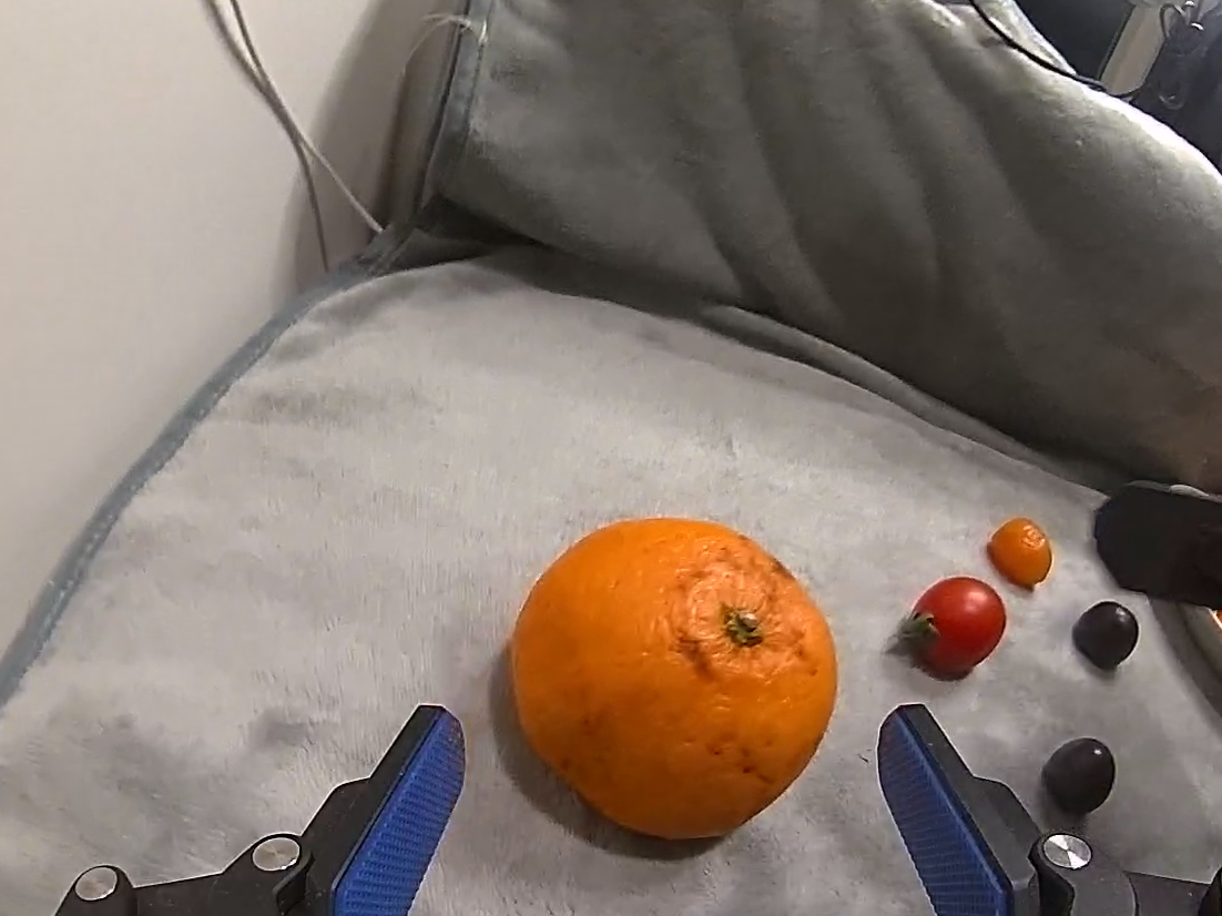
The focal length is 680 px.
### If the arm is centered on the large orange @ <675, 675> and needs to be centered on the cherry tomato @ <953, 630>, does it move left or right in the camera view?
right

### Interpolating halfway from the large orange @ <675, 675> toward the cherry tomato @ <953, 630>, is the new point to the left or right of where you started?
right

